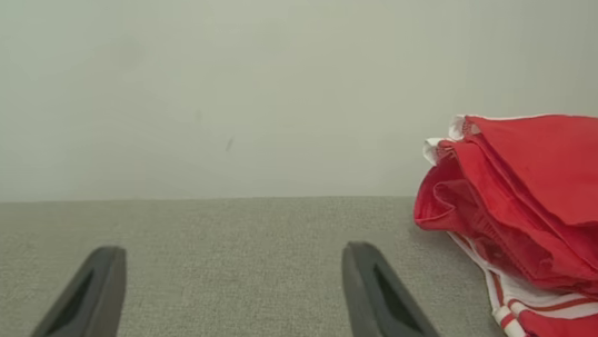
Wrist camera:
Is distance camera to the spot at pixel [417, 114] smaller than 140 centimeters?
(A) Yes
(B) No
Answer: (A) Yes
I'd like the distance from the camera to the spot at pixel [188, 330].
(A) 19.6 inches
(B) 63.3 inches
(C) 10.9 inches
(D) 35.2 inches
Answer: (C) 10.9 inches
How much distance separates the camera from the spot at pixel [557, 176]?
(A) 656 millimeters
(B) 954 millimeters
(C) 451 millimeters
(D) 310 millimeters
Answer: (D) 310 millimeters
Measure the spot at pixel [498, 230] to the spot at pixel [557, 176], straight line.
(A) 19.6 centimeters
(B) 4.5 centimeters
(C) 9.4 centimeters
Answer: (B) 4.5 centimeters
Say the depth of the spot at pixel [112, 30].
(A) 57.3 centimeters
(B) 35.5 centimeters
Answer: (A) 57.3 centimeters
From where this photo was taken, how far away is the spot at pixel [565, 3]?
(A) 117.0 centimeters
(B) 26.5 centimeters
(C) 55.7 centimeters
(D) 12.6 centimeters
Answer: (C) 55.7 centimeters
